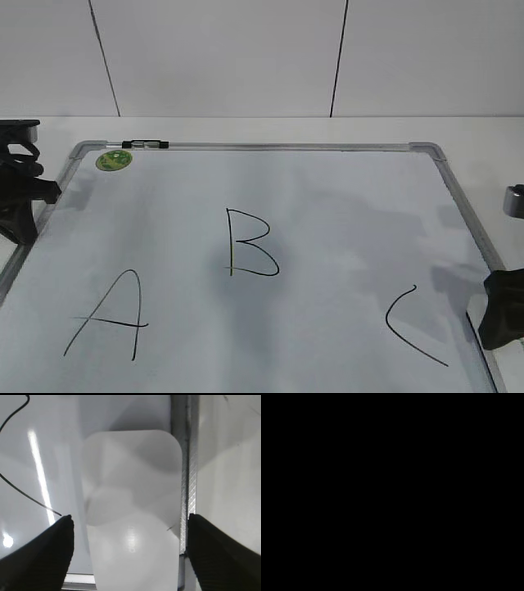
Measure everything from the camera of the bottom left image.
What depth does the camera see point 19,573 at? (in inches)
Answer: 2.6 inches.
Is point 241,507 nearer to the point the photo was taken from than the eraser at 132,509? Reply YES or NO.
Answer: NO.
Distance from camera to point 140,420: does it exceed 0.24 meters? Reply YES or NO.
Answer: NO.
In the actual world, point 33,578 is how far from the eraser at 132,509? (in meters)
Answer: 0.066 meters.
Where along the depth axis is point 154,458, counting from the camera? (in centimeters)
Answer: 11.5 centimeters.
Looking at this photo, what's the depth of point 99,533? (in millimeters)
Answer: 132 millimeters.
